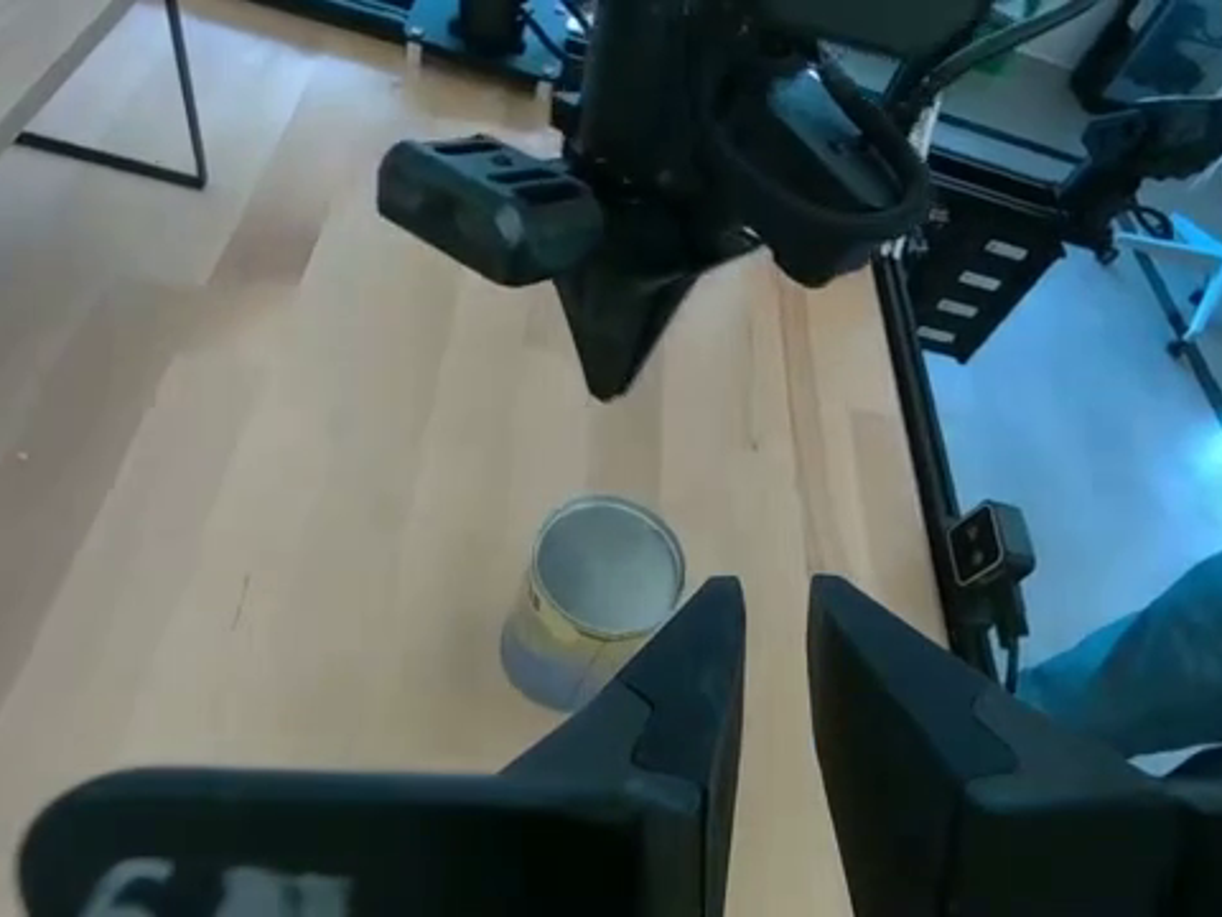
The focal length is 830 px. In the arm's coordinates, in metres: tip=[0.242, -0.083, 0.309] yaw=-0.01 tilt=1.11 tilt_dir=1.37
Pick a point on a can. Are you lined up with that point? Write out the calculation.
Can: pixel (609, 559)
Where the gripper would land, going straight down: below the image
Error right in the image: about 0.029 m
Error up in the image: about 0.151 m
Image right, in the arm's axes = (cos(yaw), sin(yaw)) = (cos(-0.01), sin(-0.01)) = (1.000, -0.010)
Image up, in the arm's axes = (-sin(yaw), cos(yaw)) = (0.010, 1.000)
Move = error right * image right + error up * image up = 0.029 * (1.000, -0.010) + 0.151 * (0.010, 1.000) = (0.031, 0.151) m
Target = tip + move = (0.242, -0.083) + (0.031, 0.151) = (0.273, 0.068) m
Distance to move = sqrt(0.031^2 + 0.151^2) = 0.154 m
Lined up (within 0.02 m)? 0.154 >= 0.02, so no
